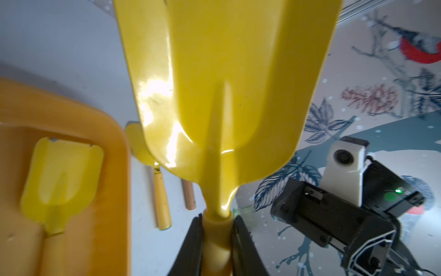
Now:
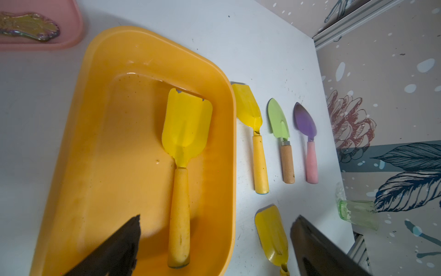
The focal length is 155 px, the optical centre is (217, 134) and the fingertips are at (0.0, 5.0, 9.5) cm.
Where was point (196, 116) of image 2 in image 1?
[81, 165]
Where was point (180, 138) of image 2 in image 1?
[55, 196]
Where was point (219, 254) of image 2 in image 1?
out of view
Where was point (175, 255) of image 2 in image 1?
out of view
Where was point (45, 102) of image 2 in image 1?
out of view
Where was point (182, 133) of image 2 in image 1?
[59, 188]
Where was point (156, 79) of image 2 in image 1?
[19, 126]
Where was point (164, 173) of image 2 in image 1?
[25, 248]
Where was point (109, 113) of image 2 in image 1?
out of view
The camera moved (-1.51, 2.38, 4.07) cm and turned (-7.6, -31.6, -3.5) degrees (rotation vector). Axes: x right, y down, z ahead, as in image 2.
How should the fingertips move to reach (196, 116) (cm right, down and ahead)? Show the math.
In image 1: (81, 165)
Lens distortion: small, but non-square pixels can throw off triangulation
Estimated depth ~ 22.6 cm
Right of the camera = (x - centre x) * depth / focal length = (196 - 217) * 22.6 / 155 = -3.1 cm
Down from the camera = (y - centre y) * depth / focal length = (116 - 134) * 22.6 / 155 = -2.6 cm
From the fingertips = (right, down, depth) - fingertips = (-3.1, -2.6, 22.6) - (0.0, 5.0, 9.5) = (-3.1, -7.6, 13.1) cm
Is that point where the fingertips would close? no
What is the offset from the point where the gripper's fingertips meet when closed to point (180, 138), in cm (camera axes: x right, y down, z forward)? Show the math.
In image 1: (55, 196)
Lens distortion: small, but non-square pixels can throw off triangulation
Estimated depth ~ 21.4 cm
Right of the camera = (x - centre x) * depth / focal length = (180 - 217) * 21.4 / 155 = -5.1 cm
Down from the camera = (y - centre y) * depth / focal length = (138 - 134) * 21.4 / 155 = 0.6 cm
From the fingertips = (right, down, depth) - fingertips = (-5.1, 0.6, 21.4) - (0.0, 5.0, 9.5) = (-5.1, -4.4, 11.9) cm
Is that point where the fingertips would close? no
